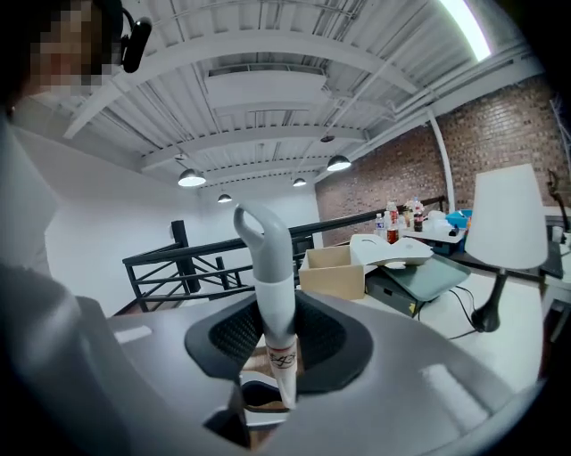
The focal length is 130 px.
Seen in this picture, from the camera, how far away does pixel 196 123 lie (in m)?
1.860

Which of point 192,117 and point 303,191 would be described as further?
point 303,191

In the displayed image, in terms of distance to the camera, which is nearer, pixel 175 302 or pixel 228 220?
pixel 175 302

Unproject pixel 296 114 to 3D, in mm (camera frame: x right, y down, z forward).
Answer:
(293, -2184, 2233)

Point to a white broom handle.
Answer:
[273, 288]

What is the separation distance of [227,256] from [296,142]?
5.134m

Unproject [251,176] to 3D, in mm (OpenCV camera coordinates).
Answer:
(-1389, -2149, 5822)

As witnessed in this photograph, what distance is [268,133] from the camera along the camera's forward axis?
97.89 inches

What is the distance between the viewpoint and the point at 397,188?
98.45 inches

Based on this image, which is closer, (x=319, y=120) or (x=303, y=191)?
(x=319, y=120)

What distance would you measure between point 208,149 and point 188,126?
1.988 feet

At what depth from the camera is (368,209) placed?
359.6cm

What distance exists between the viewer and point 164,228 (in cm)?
294.6

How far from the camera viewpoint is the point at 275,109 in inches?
65.03

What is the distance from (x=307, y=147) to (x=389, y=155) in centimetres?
231.8

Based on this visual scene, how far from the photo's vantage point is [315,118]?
2.420 metres

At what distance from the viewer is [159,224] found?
273.3 cm

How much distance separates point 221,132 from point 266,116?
3.192 feet
